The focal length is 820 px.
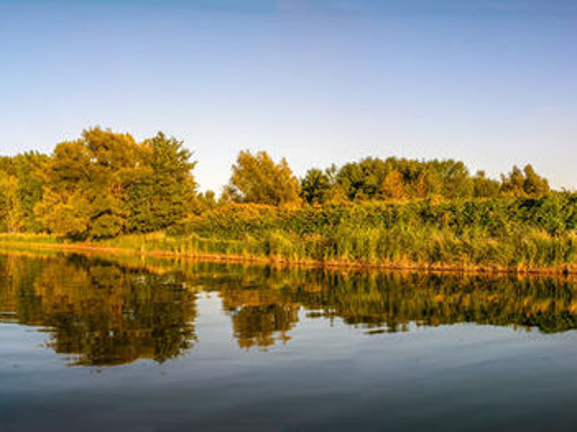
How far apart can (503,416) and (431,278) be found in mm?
15234

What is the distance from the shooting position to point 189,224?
4322 centimetres

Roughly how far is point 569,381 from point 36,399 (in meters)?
4.74

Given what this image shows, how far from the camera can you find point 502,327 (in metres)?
11.6

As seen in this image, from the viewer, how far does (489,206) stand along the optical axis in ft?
89.9

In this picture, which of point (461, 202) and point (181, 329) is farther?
point (461, 202)

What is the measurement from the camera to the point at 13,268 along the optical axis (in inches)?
1076

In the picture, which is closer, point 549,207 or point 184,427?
point 184,427

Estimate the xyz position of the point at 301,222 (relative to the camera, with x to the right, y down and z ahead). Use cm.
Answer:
(43, 28, 3466)

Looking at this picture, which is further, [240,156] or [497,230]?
[240,156]

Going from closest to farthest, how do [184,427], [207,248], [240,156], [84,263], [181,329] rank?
[184,427]
[181,329]
[84,263]
[207,248]
[240,156]

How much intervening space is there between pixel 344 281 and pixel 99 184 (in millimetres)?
36607

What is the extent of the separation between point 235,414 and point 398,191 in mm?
56516

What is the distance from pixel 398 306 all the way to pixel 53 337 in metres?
6.50

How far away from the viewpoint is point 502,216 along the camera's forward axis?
87.8ft

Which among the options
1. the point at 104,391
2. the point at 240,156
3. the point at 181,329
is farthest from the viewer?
the point at 240,156

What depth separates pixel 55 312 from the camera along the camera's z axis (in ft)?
43.2

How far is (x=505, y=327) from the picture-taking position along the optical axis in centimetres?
1158

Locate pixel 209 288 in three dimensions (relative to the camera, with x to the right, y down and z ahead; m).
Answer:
(-1.85, 1.64, 18.60)

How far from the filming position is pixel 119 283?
20.0 meters

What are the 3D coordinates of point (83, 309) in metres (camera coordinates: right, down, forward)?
(-3.52, 1.59, 13.70)

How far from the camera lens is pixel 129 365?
829 centimetres

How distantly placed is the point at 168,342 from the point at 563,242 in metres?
15.8
